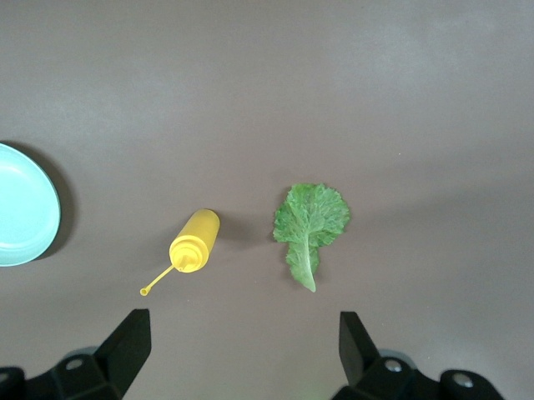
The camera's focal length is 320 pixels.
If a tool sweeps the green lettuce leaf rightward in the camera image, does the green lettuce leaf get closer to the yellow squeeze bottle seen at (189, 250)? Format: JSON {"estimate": "no"}
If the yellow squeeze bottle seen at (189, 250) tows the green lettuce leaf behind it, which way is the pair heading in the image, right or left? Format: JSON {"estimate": "left"}
